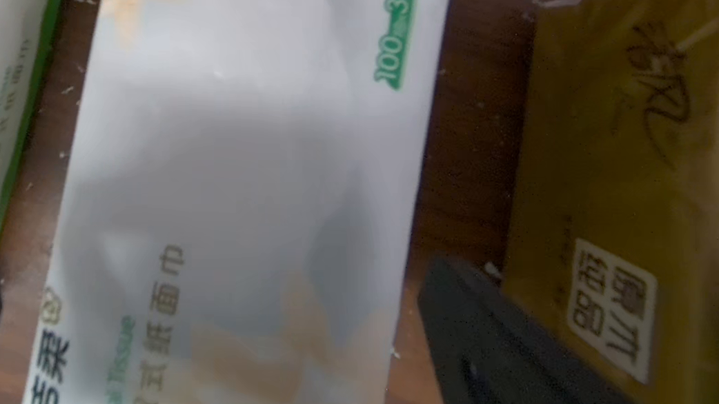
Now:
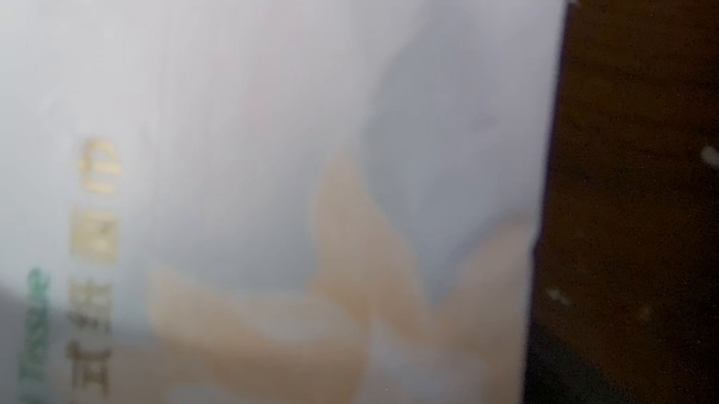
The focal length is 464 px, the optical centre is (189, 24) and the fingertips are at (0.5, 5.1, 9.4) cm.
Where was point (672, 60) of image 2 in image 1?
[474, 205]
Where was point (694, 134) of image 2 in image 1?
[484, 253]
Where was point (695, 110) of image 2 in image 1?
[484, 238]
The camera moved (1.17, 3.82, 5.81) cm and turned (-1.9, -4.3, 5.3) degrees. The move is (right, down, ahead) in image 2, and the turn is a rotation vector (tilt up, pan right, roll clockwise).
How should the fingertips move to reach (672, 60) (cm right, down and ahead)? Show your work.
Match in image 1: (474, 205)
Lens distortion: small
With the camera's turn undone = (474, 205) rotated by (1.9, 4.3, -5.3) degrees = (536, 167)
Disparity in x = 536 - 672 = -136 px
Pixels from centre = 536 - 189 = 347 px
Depth = (focal length × move right - pixels from centre × move ahead) / disparity = (464 × 1.17 - 347 × 5.81) / (-136) = (542.88 - 2016.07) / (-136) = -1473.19 / (-136) = 10.8 cm
Right of the camera = (x - centre x) × depth / focal length = (672 - 189) × 10.8 / 464 = 11.2 cm
Down from the camera = (y - centre y) × depth / focal length = (60 - 24) × 10.8 / 464 = 0.8 cm
From the fingertips = (right, down, depth) - fingertips = (11.2, 0.8, 10.8) - (0.5, 5.1, 9.4) = (10.7, -4.3, 1.4) cm
Would the fingertips close on that exact spot? no
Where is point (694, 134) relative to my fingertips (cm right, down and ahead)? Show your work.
Match in image 1: (484, 253)
Lens distortion: small
With the camera's turn undone = (484, 253) rotated by (1.9, 4.3, -5.3) degrees = (551, 215)
Disparity in x = 551 - 694 = -143 px
Pixels from centre = 551 - 189 = 362 px
Depth = (focal length × move right - pixels from centre × move ahead) / disparity = (464 × 1.17 - 362 × 5.81) / (-143) = (542.88 - 2103.22) / (-143) = -1560.34 / (-143) = 10.9 cm
Right of the camera ≈ 11.9 cm
Down from the camera ≈ 2.4 cm
From the fingertips = (right, down, depth) - fingertips = (11.9, 2.4, 10.9) - (0.5, 5.1, 9.4) = (11.4, -2.7, 1.5) cm
Would the fingertips close on that exact spot? no
